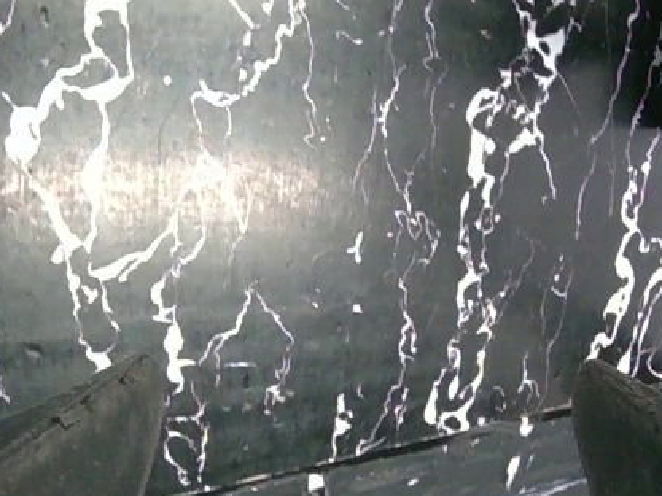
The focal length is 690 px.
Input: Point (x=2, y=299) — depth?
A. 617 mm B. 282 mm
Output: B
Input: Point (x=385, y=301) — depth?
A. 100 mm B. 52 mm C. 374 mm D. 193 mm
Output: C
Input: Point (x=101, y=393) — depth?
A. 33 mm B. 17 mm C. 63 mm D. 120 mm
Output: D
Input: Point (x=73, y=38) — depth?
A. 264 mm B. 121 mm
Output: A
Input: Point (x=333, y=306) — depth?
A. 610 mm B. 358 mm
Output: B
